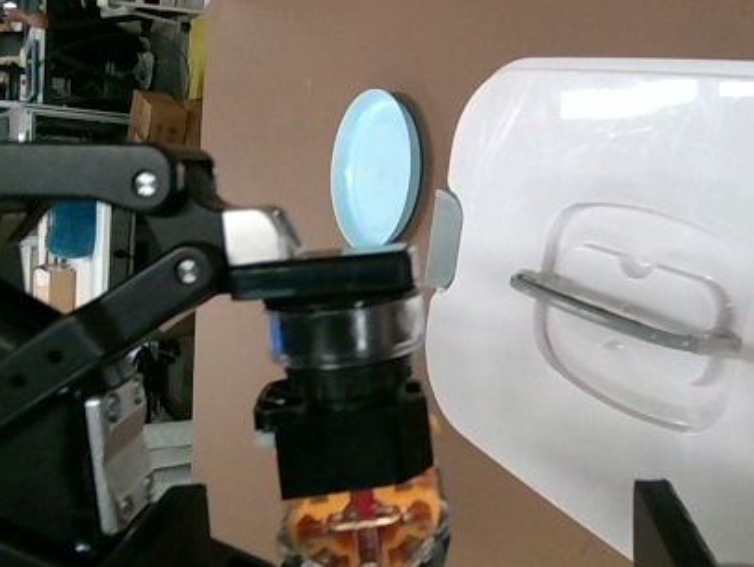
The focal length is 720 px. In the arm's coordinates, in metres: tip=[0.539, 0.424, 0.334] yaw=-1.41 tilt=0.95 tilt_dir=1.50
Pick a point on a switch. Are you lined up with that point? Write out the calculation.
Switch: pixel (351, 424)
Spot straight below the gripper: (421, 495)
Gap right in the picture ≈ 0.006 m (measured parallel to the ground, though from here the point appears left of the landing spot)
Gap up in the picture ≈ 0.019 m
Picture right, in the arm's axes = (cos(yaw), sin(yaw)) = (cos(-1.41), sin(-1.41)) = (0.160, -0.987)
Picture up, in the arm's axes = (-sin(yaw), cos(yaw)) = (0.987, 0.160)
Move = gap right × picture right + gap up × picture up = 0.006 × (0.160, -0.987) + 0.019 × (0.987, 0.160) = (0.020, -0.003) m
New position = tip + move = (0.539, 0.424) + (0.020, -0.003) = (0.559, 0.421) m
Distance to move = √(0.020² + (-0.003)²) = 0.02022 m
Lined up (within 0.02 m)? 0.02022 ≥ 0.02, so no
